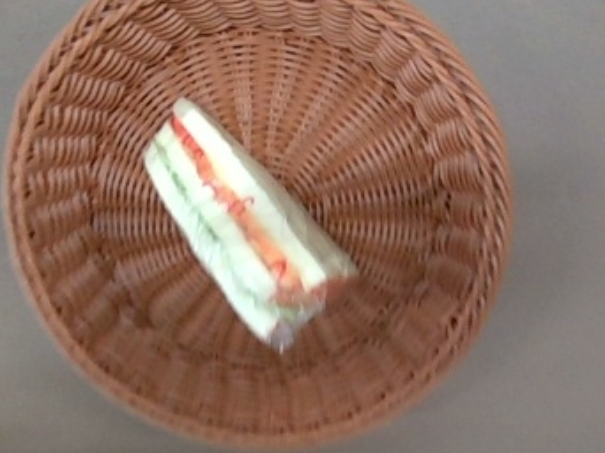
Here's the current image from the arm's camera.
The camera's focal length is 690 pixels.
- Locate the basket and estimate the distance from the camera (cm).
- (66, 319), 42.6 cm
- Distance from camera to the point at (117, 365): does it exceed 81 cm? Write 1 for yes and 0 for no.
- 0
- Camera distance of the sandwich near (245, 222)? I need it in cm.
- 35.9 cm
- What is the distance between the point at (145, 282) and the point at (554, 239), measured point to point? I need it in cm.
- 27.3 cm
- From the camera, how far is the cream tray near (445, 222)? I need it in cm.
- I don't see a cream tray.
